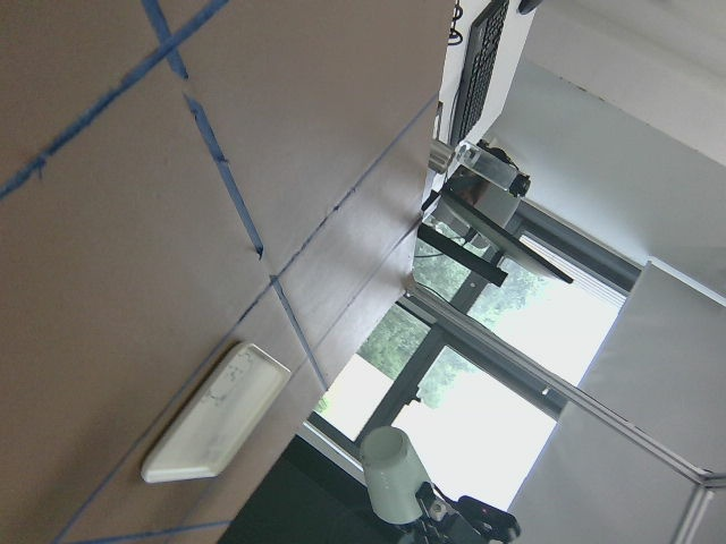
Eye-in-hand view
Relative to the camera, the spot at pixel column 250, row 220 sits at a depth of 55.9 centimeters.
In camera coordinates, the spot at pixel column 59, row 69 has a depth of 28.9 centimeters.
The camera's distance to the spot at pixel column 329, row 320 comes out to 105.8 centimeters.
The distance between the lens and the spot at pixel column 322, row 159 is 62.1 centimeters.
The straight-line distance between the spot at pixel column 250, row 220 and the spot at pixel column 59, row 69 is 28.0 centimeters.
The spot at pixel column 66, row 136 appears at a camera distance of 31.7 centimeters.
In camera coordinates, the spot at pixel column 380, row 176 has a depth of 83.0 centimeters.
